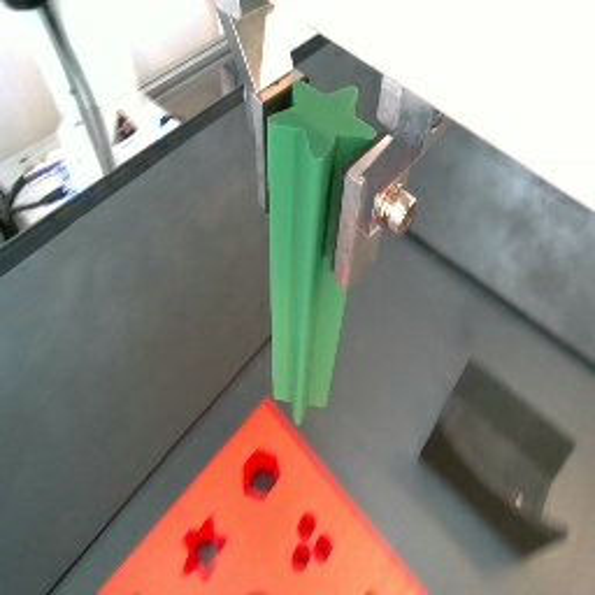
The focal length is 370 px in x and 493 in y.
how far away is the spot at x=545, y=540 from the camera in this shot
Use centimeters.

32.4cm.

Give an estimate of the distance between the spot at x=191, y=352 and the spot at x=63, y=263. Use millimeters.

147mm.

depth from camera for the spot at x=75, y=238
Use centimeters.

36.1cm.

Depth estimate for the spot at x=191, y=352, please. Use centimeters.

42.4cm.

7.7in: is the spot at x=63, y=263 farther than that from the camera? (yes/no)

Yes.

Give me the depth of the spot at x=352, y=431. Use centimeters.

42.7cm.

